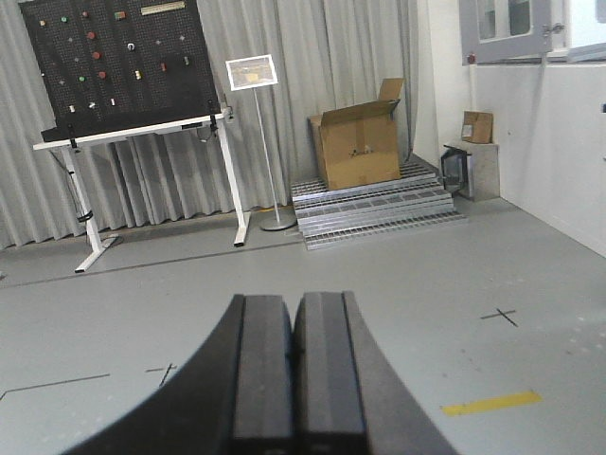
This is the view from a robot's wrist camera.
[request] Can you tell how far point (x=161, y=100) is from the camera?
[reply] approximately 278 centimetres
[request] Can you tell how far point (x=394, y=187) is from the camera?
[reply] approximately 306 centimetres
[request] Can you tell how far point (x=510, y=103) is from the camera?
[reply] approximately 275 centimetres
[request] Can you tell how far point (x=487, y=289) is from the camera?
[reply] approximately 201 centimetres
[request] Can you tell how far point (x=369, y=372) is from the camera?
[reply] approximately 9 centimetres
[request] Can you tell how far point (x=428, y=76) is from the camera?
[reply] approximately 343 centimetres
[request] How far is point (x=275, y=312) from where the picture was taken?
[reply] approximately 11 centimetres
